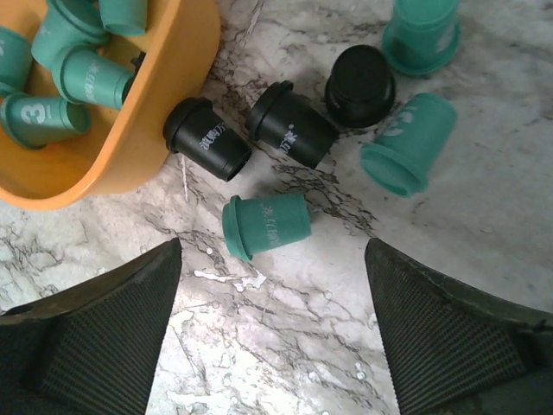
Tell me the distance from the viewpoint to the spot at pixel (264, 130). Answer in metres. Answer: It's roughly 0.172 metres from the lens.
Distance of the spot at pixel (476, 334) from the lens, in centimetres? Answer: About 6.5 centimetres from the camera.
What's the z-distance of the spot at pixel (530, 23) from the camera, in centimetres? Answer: It's roughly 16.4 centimetres from the lens.
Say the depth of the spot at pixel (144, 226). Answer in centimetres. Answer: It's roughly 22.3 centimetres from the lens.
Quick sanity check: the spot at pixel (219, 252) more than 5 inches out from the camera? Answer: Yes.
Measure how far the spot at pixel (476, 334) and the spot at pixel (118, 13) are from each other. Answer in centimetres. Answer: Straight line: 23.1 centimetres.
